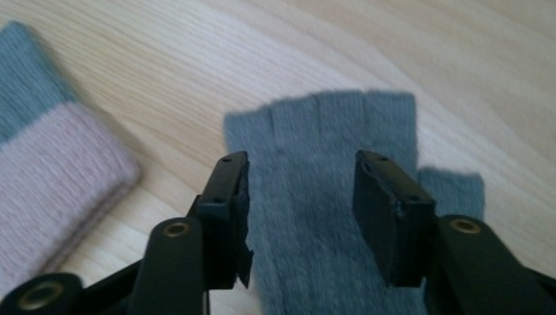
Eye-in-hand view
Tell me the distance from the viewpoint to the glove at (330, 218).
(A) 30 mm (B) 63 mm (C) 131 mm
C
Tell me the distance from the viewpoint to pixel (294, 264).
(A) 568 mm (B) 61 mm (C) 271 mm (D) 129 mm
D
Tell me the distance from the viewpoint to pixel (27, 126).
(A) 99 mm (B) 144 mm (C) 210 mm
B
